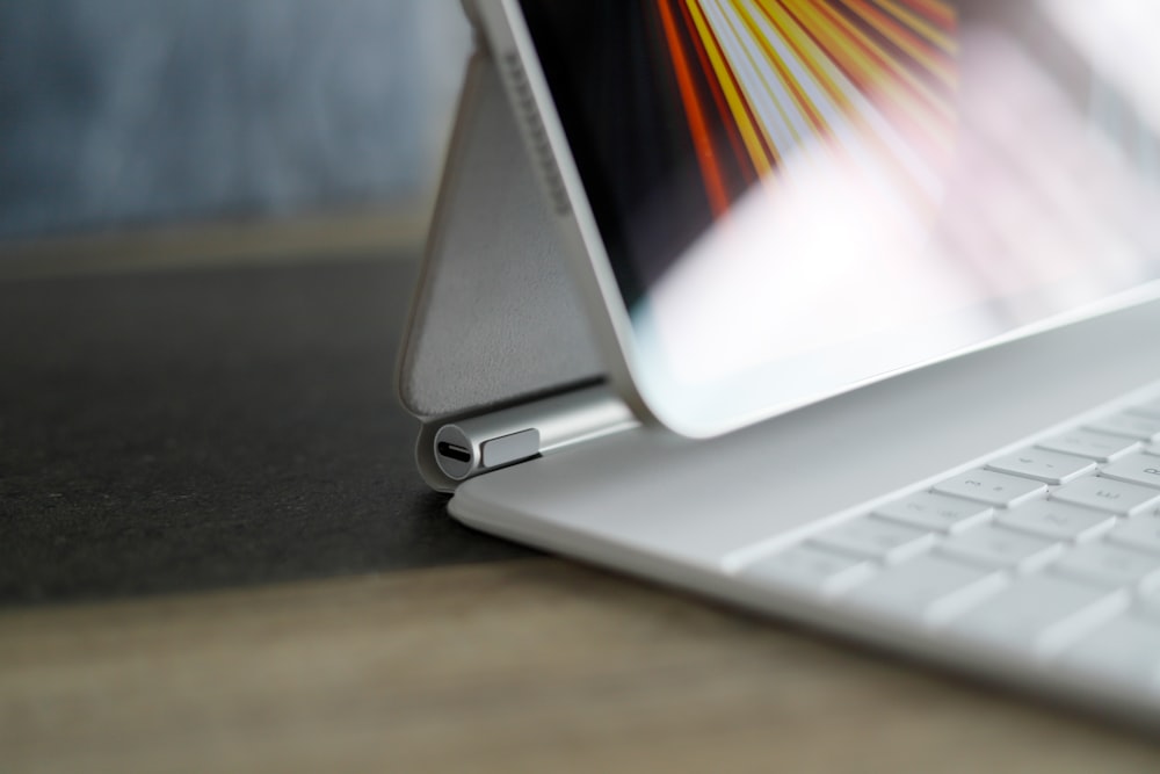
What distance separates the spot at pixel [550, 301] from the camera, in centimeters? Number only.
36.0
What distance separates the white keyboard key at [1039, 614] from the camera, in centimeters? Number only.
26.5
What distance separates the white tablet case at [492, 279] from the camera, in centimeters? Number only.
35.1
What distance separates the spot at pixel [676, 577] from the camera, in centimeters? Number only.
28.9
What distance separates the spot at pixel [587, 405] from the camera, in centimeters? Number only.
36.0
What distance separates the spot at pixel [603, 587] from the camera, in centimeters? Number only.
30.0
